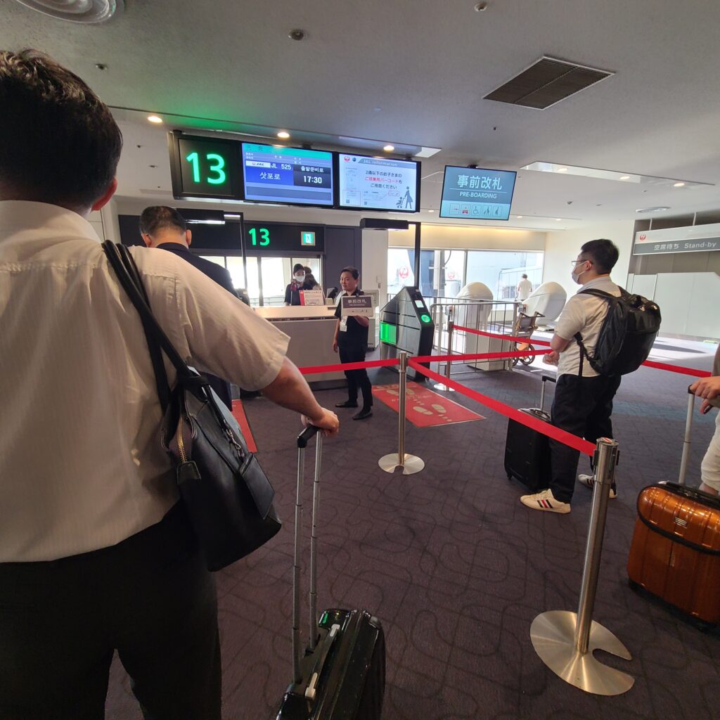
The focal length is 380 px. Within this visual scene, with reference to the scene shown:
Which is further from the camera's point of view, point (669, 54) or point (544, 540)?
point (669, 54)

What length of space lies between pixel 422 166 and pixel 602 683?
620 cm

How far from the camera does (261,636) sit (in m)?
1.75

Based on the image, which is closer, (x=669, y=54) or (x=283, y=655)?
(x=283, y=655)

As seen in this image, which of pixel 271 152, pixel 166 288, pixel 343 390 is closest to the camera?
pixel 166 288

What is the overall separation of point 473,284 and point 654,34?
4.58m

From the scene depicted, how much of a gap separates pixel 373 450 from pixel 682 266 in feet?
40.3

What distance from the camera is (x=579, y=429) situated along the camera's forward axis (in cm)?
261

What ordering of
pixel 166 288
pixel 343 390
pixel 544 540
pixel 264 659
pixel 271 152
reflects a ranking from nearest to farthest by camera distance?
pixel 166 288
pixel 264 659
pixel 544 540
pixel 271 152
pixel 343 390

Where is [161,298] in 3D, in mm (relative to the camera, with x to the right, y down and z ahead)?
(-358, -111, 685)

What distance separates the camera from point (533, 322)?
7012 millimetres

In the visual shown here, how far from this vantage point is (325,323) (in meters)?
5.48

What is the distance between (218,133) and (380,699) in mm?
5159

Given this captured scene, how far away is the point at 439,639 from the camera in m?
1.73

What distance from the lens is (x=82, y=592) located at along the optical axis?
685 mm

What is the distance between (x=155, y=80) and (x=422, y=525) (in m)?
4.04

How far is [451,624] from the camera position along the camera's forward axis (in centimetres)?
180

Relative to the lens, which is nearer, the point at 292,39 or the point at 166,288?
the point at 166,288

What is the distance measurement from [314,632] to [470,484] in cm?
207

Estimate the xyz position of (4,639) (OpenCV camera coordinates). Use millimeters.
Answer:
(-623, 490, 666)

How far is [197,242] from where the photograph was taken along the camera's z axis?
8.95 metres

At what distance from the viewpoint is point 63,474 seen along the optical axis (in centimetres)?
66

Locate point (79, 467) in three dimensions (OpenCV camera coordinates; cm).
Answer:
(-49, 19, 66)
